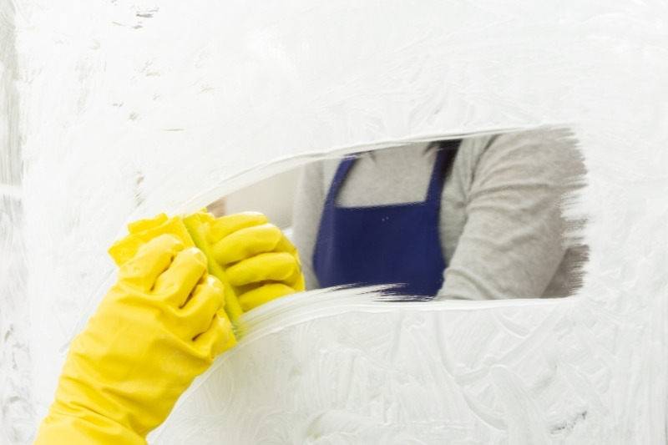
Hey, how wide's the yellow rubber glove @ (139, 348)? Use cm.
9.0
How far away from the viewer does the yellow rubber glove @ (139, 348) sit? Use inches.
23.5
